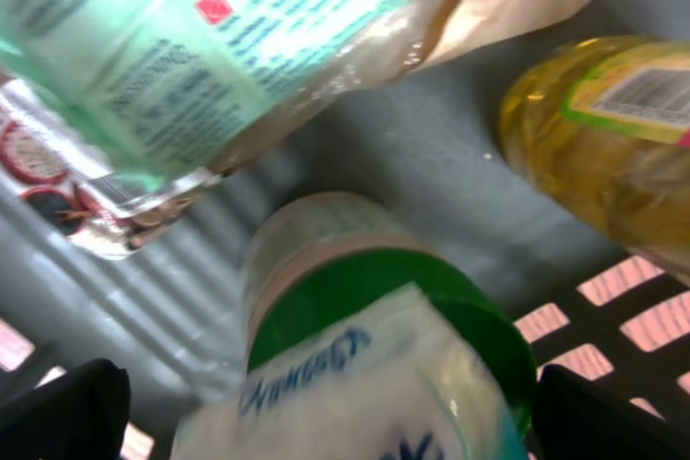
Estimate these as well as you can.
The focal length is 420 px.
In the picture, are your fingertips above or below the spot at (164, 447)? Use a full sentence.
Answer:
The fingertips appear above the spot at (164, 447) in the picture.
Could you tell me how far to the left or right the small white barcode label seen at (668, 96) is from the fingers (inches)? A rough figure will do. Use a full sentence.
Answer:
For the fingers to line up with the small white barcode label seen at (668, 96), the hand should shift 3 in to the right.
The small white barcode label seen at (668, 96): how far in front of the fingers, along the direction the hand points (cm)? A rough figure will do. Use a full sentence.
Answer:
The approach-axis offset between the TCP and the small white barcode label seen at (668, 96) is 3 cm.
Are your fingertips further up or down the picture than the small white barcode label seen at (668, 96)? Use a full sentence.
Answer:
In the picture, the fingertips appear further down.
